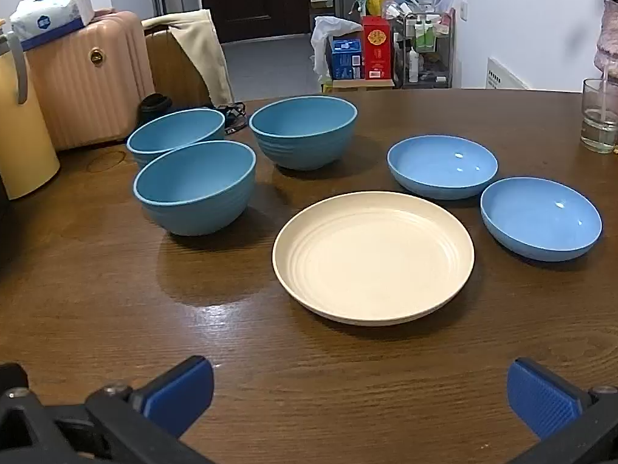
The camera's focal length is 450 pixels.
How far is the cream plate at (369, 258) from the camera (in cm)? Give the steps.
Physical span ≈ 20.1 cm
Opposite edges: (273, 259), (474, 259)
Apparent span = 474 - 273 = 201 px
Distance = focal length × physical span / apparent span = 450 × 20.1 / 201 = 45.0 cm
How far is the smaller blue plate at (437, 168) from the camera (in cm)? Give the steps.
Physical span ≈ 14.7 cm
Opposite edges: (389, 167), (497, 167)
Apparent span = 497 - 389 = 108 px
Distance = focal length × physical span / apparent span = 450 × 14.7 / 108 = 61.2 cm
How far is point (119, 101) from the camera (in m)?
0.709
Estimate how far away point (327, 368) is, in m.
0.375
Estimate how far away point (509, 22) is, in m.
1.446
